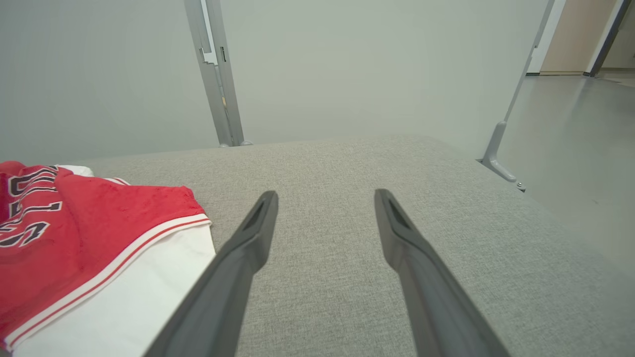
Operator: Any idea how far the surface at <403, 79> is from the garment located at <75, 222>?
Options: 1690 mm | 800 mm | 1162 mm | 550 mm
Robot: 800 mm
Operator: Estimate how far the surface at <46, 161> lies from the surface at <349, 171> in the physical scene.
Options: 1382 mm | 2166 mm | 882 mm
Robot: 882 mm
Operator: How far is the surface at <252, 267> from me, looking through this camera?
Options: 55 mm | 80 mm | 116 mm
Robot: 80 mm
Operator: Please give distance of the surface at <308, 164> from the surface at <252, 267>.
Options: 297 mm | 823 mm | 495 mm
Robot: 297 mm
